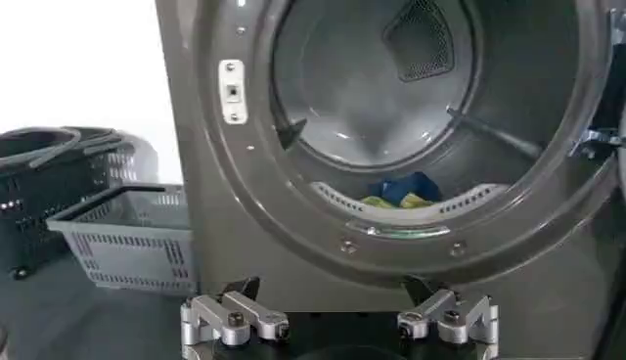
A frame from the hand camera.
| the spot at pixel x=165, y=197 camera distance | 0.628 meters |
